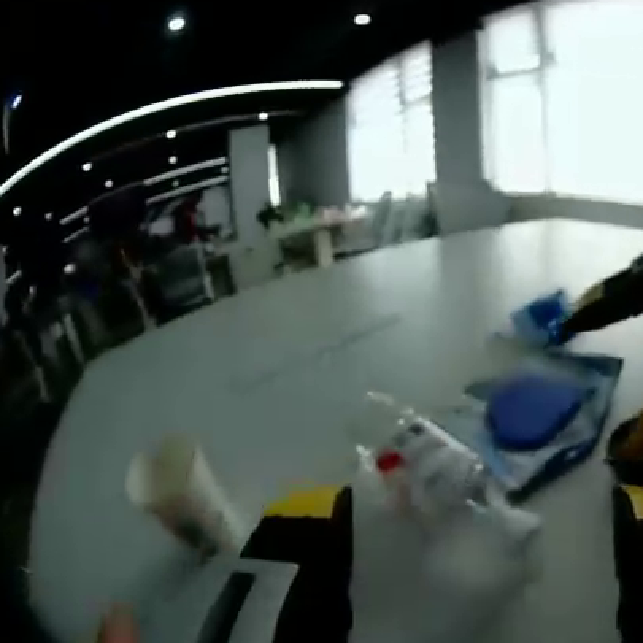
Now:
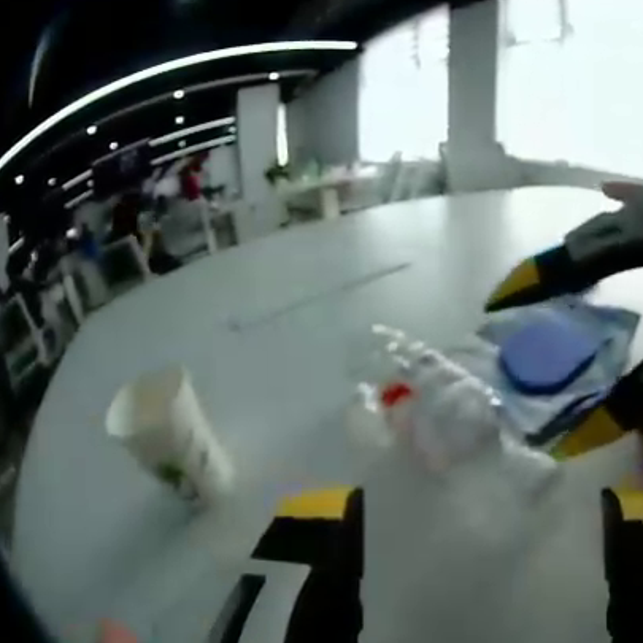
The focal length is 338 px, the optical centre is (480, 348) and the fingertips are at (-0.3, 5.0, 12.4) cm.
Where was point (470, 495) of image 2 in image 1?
[458, 555]
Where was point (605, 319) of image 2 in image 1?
[590, 367]
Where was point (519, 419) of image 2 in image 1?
[503, 478]
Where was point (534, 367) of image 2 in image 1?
[519, 422]
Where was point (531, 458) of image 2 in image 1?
[512, 518]
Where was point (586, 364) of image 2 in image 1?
[570, 415]
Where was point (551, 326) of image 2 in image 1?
[535, 379]
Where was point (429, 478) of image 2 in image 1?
[421, 539]
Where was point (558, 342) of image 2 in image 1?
[541, 395]
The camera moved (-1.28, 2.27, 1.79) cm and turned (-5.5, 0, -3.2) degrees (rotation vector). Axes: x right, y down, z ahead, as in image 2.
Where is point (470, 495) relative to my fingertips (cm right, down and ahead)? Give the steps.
Same point in image 1: (458, 555)
Lens distortion: too large to triangulate
Depth by eye ≈ 18.6 cm
Right of the camera ≈ -0.6 cm
Down from the camera ≈ 8.7 cm
Offset = (right, down, depth) - fingertips = (-0.6, 8.7, 18.6) - (-0.3, 5.0, 12.4) = (-0.3, 3.7, 6.2) cm
Would closing now pinch that exact spot? no
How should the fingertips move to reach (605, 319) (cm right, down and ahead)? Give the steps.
Same point in image 1: (590, 367)
Lens distortion: too large to triangulate
Depth by eye ≈ 34.2 cm
Right of the camera ≈ 13.3 cm
Down from the camera ≈ -3.0 cm
Offset = (right, down, depth) - fingertips = (13.3, -3.0, 34.2) - (-0.3, 5.0, 12.4) = (13.6, -8.0, 21.8) cm
Would closing now pinch that exact spot? no
